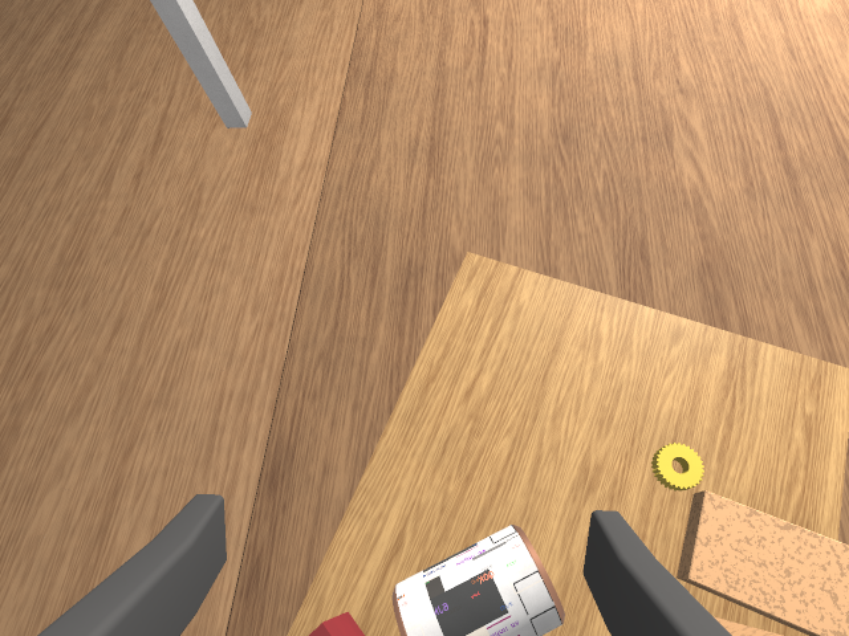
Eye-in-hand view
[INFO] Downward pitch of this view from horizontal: 63°
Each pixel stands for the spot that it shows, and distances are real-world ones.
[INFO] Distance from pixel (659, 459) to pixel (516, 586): 6.8 inches
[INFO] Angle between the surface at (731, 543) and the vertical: 90°
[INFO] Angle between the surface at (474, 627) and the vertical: 75°
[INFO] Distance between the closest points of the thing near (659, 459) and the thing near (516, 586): 5.1 inches
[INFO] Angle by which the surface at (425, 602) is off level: 29°
